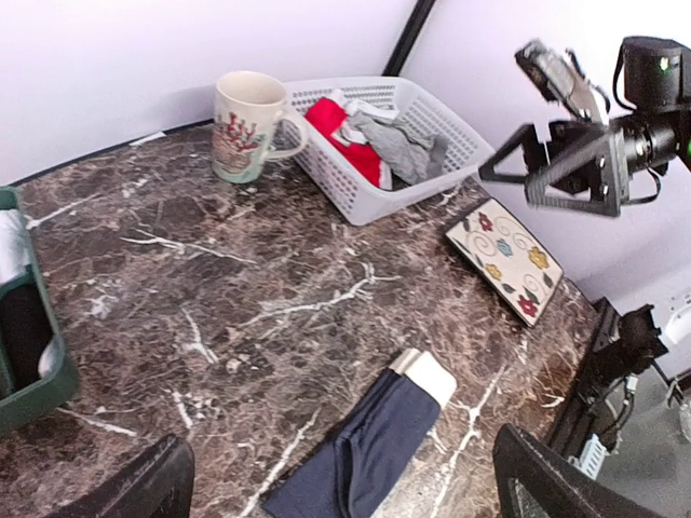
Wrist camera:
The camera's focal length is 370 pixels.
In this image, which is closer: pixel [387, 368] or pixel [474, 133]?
Should be pixel [387, 368].
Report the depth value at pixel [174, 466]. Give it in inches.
Approximately 3 in.
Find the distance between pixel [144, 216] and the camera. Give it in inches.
17 in from the camera.
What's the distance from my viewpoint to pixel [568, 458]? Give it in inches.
Pixel [568, 458] sits about 16 in away.
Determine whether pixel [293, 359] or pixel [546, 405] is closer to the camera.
Looks like pixel [293, 359].
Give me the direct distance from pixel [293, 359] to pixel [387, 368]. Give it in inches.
About 4 in, straight-line.
